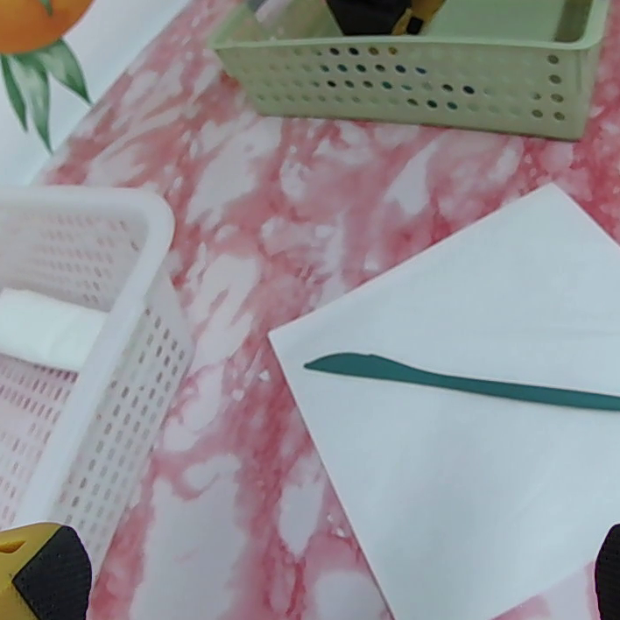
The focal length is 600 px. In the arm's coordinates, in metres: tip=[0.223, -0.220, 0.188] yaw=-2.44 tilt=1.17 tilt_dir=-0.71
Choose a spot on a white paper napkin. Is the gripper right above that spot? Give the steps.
White paper napkin: at (506, 490)
Going straight down, the gripper lands at: (455, 614)
Error right in the picture: about 0.029 m
Error up in the picture: about 0.056 m
Picture right, in the arm's axes = (cos(yaw), sin(yaw)) = (cos(-2.44), sin(-2.44)) = (-0.764, -0.645)
Picture up, in the arm's axes = (-sin(yaw), cos(yaw)) = (0.645, -0.764)
Move = error right * picture right + error up * picture up = 0.029 * (-0.764, -0.645) + 0.056 * (0.645, -0.764) = (0.014, -0.061) m
Goal = tip + move = (0.223, -0.220) + (0.014, -0.061) = (0.237, -0.281) m
Distance to move = sqrt(0.014^2 + (-0.061)^2) = 0.063 m
Lined up (within 0.02 m)? 0.063 >= 0.02, so no
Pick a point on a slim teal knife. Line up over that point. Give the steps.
Slim teal knife: at (485, 383)
Going straight down, the gripper lands at: (455, 614)
Error right in the picture: about 0.028 m
Error up in the picture: about 0.114 m
Picture right, in the arm's axes = (cos(yaw), sin(yaw)) = (cos(-2.44), sin(-2.44)) = (-0.764, -0.645)
Picture up, in the arm's axes = (-sin(yaw), cos(yaw)) = (0.645, -0.764)
Move = error right * picture right + error up * picture up = 0.028 * (-0.764, -0.645) + 0.114 * (0.645, -0.764) = (0.052, -0.105) m
Goal = tip + move = (0.223, -0.220) + (0.052, -0.105) = (0.275, -0.325) m
Distance to move = sqrt(0.052^2 + (-0.105)^2) = 0.117 m
Lined up before the move (within 0.02 m)? 0.117 >= 0.02, so no
